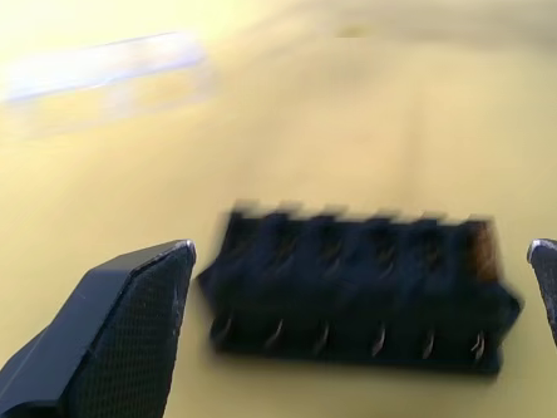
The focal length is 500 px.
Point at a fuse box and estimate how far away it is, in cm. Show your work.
Location: (360, 286)
Edges: (200, 274), (521, 300)
Span in the image = √((521 - 200)² + (300 - 274)²) = 322 px
Actual span ≈ 10.1 cm
Depth = focal length × actual span / span in the image = 500 × 10.1 / 322 = 15.7 cm
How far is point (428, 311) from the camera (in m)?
0.145
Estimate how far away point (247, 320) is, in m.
0.151
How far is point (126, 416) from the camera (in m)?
0.069
